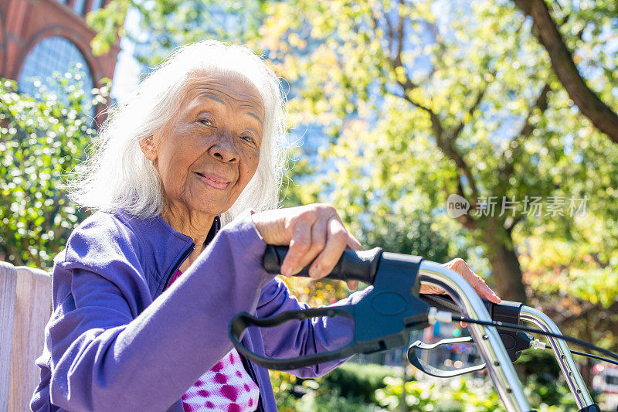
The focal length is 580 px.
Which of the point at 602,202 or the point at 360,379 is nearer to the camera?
the point at 602,202

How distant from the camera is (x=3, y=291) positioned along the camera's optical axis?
61.4 inches

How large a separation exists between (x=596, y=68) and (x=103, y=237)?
341 inches

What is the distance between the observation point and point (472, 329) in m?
0.92

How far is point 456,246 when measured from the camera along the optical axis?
9.84m

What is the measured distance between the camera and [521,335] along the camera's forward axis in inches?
53.1

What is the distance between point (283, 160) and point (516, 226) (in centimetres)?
913

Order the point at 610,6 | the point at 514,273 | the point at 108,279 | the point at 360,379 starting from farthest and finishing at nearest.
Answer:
the point at 360,379 > the point at 514,273 > the point at 610,6 > the point at 108,279

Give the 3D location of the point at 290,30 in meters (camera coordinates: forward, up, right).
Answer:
(10.70, 3.26, -0.34)

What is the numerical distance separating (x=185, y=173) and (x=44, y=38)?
1912 cm

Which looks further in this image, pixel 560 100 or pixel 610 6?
pixel 560 100

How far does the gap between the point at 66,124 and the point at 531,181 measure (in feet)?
21.8

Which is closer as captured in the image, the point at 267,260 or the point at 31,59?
the point at 267,260

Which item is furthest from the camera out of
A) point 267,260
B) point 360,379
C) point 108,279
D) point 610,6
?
point 360,379

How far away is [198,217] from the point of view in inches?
62.6

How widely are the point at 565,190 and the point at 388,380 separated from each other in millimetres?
4009

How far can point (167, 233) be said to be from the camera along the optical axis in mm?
1479

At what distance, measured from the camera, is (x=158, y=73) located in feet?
5.54

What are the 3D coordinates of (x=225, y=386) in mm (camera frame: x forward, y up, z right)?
(1452, -456, -211)

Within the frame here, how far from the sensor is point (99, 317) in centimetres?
102

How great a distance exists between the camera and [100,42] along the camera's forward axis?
10.9m

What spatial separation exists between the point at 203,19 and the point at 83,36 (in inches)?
364

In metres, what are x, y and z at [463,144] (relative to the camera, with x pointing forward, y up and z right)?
(9.70, 1.04, 2.61)
